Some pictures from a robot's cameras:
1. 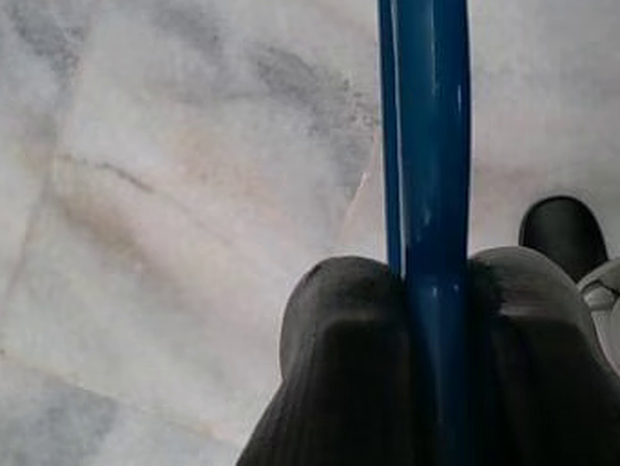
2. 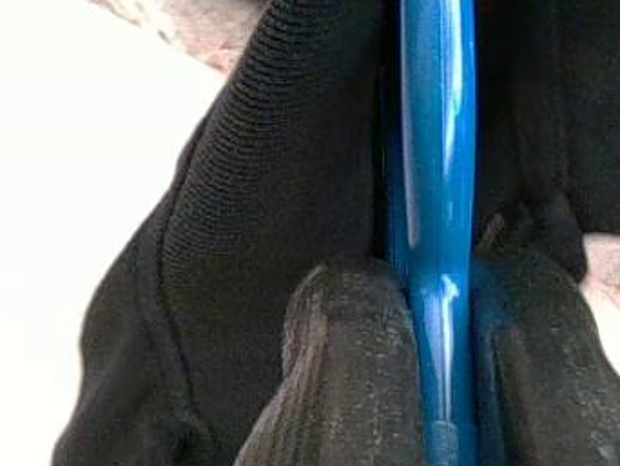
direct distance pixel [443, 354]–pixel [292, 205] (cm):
4
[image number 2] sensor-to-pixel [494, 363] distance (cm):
7
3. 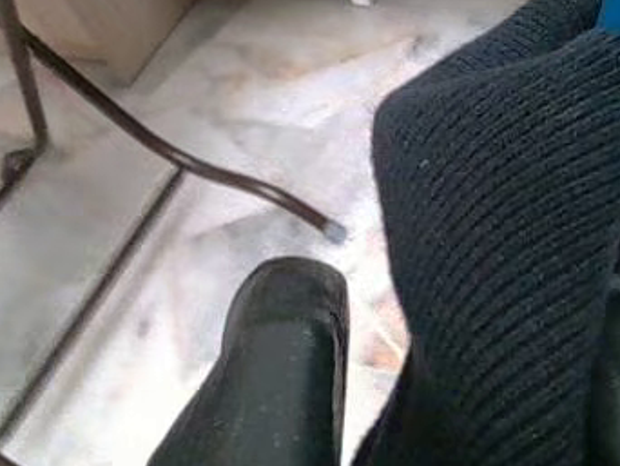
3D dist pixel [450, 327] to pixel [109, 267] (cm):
86
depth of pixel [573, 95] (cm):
7
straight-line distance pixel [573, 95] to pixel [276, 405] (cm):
4
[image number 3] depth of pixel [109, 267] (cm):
89
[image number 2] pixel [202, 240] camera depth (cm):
12
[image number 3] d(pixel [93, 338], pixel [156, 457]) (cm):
97
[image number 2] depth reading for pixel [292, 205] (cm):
12
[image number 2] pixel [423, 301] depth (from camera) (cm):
9
